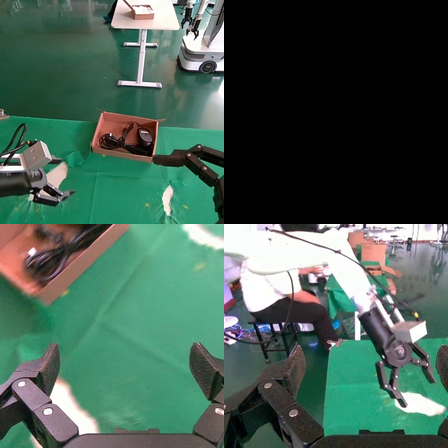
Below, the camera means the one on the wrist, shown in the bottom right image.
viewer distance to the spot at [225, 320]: 74.8 in
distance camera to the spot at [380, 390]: 24.2 in
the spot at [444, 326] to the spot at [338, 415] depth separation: 41.6 in
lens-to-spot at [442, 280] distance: 93.1 in
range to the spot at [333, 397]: 23.8 in
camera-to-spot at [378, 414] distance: 21.4 in
